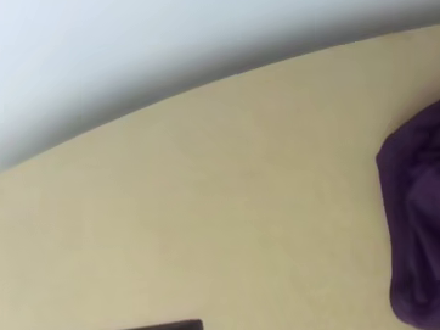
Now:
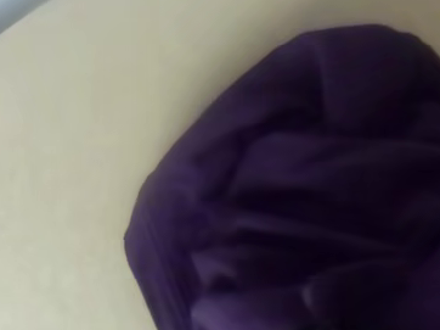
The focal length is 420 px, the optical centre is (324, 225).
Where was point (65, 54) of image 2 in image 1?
[320, 79]
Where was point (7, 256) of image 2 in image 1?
[282, 163]
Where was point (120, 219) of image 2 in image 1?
[361, 155]
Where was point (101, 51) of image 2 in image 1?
[344, 82]
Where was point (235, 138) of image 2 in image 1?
[431, 119]
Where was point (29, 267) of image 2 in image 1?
[298, 170]
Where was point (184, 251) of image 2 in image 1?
[407, 159]
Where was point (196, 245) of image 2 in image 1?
[414, 156]
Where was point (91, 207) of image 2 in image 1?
[343, 148]
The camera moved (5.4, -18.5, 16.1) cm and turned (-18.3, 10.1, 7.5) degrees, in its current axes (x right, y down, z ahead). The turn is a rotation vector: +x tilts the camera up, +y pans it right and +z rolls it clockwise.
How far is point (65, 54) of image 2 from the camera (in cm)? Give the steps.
Same point in image 1: (320, 79)
Lens distortion: too large to triangulate
Depth ≈ 21.1 cm
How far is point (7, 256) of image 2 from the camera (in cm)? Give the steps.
Same point in image 1: (282, 163)
Lens distortion: too large to triangulate
Depth ≈ 18.3 cm
